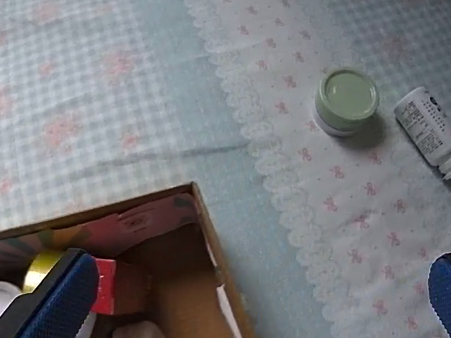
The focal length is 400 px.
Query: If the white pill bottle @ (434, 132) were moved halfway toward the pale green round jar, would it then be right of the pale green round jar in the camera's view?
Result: Yes
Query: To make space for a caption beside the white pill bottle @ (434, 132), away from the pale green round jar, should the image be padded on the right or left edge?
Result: Right
